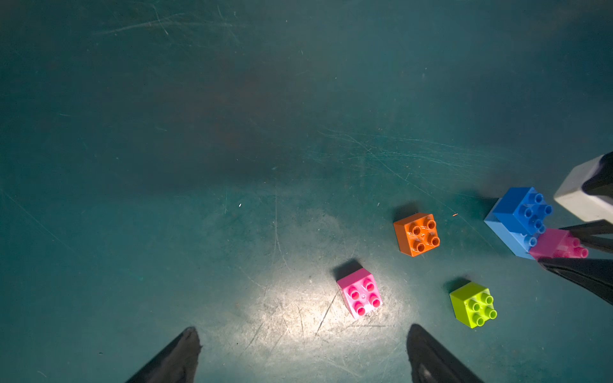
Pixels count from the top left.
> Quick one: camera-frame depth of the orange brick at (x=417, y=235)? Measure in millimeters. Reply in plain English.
The camera is 202mm from the orange brick at (x=417, y=235).
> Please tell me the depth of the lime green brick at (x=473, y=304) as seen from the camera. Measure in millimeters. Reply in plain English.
Depth: 218mm.
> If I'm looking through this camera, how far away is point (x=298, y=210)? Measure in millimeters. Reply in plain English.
I'd say 203mm.
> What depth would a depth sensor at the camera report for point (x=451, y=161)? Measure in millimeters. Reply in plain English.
Estimated at 225mm.
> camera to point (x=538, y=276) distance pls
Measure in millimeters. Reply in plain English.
Close to 255mm.
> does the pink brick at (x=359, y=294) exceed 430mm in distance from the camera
No
